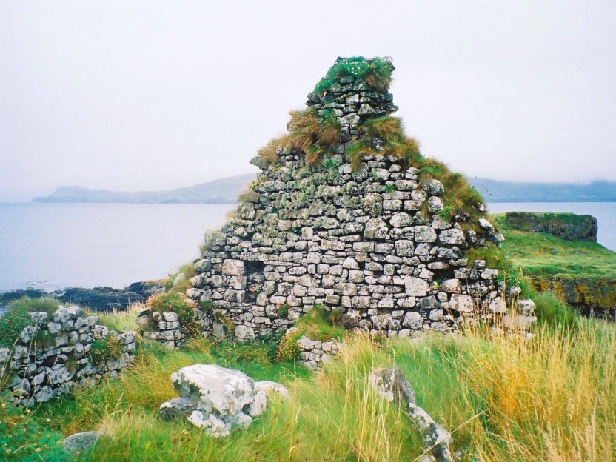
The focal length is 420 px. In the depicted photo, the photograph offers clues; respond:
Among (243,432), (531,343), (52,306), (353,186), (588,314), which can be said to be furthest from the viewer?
(588,314)

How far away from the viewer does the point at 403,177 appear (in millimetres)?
8642

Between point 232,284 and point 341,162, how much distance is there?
3.81 metres

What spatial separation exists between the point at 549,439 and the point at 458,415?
2.87ft

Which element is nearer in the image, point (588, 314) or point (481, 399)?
point (481, 399)

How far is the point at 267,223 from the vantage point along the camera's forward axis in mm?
9706

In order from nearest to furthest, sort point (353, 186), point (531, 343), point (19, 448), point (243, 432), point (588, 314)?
point (19, 448) < point (243, 432) < point (531, 343) < point (353, 186) < point (588, 314)

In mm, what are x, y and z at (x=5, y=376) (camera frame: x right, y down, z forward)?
(-4628, 2225, 6451)

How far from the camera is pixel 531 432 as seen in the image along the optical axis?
142 inches

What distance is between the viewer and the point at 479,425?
3820 millimetres

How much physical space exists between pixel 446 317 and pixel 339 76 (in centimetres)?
567

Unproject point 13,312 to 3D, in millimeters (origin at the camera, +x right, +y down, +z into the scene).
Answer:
(-4965, 1366, 7110)

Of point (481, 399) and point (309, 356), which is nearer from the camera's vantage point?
point (481, 399)

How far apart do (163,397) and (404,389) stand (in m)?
3.48

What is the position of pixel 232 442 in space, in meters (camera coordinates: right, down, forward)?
(-0.66, 1.87, 3.71)

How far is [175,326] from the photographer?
935cm

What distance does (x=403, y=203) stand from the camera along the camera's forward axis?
852 centimetres

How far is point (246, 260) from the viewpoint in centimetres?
987

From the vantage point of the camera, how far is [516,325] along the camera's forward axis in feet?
24.0

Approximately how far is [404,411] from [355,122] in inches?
255

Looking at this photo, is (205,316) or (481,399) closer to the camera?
(481,399)

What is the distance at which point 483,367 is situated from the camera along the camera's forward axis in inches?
179

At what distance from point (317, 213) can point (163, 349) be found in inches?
172
